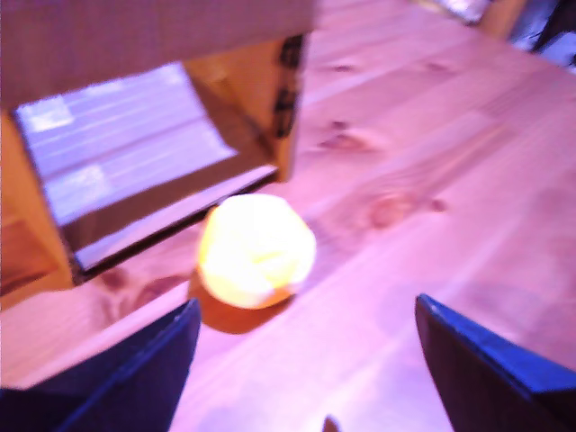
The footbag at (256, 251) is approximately 2 inches in width.
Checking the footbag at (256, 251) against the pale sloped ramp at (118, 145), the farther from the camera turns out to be the pale sloped ramp.
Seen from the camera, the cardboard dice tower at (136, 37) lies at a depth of 6 inches.
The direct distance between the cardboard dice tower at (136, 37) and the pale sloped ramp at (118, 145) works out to 5 inches.
